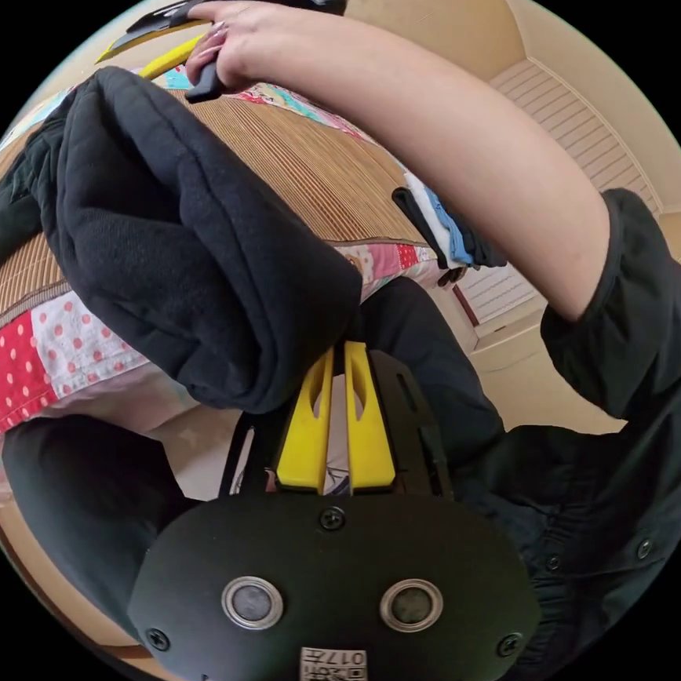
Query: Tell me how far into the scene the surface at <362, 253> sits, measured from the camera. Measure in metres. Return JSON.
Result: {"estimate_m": 0.413}
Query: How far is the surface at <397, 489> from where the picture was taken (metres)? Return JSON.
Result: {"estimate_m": 0.058}
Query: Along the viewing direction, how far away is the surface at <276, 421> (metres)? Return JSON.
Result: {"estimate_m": 0.077}
